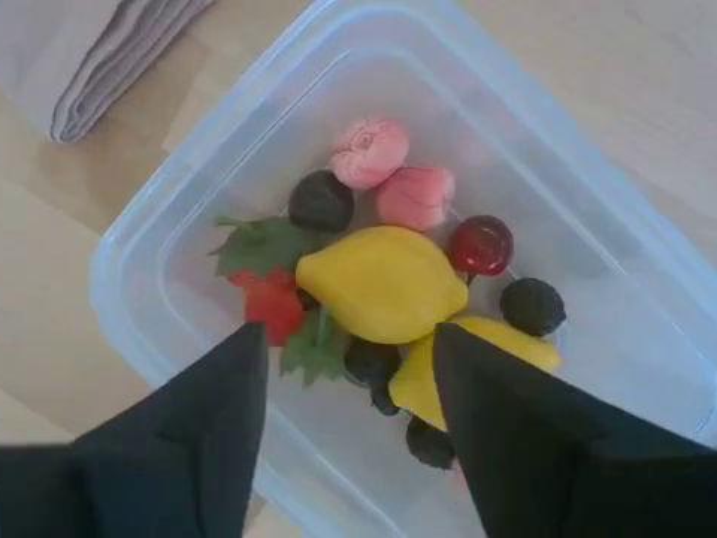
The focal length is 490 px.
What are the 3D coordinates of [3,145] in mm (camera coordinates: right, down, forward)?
(-155, -54, 198)

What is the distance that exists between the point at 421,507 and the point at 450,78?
171 mm

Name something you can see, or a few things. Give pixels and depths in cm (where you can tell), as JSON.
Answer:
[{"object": "folded brown sheet", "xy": [91, 60], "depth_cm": 17.7}, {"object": "clear tupperware tub", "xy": [179, 224]}, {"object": "produce", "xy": [381, 284], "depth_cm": 14.4}]

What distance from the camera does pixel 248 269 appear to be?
16.3cm

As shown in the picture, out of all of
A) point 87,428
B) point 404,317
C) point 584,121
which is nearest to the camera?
point 404,317

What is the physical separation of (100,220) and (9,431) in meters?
0.11

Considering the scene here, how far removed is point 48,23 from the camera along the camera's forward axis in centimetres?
18.1

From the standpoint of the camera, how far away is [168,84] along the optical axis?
192 mm

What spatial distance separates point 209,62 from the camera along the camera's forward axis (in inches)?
7.50

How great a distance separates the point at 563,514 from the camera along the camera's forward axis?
0.213 feet

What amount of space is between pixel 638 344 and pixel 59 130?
0.816ft

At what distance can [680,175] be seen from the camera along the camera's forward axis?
0.19m

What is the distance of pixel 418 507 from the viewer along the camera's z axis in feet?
0.66

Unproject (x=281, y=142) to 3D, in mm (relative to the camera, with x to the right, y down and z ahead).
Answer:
(-31, -51, 193)

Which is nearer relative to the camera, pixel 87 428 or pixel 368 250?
pixel 368 250

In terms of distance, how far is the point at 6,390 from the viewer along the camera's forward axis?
0.685 ft

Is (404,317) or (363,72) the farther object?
(363,72)

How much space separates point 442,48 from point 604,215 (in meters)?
0.09
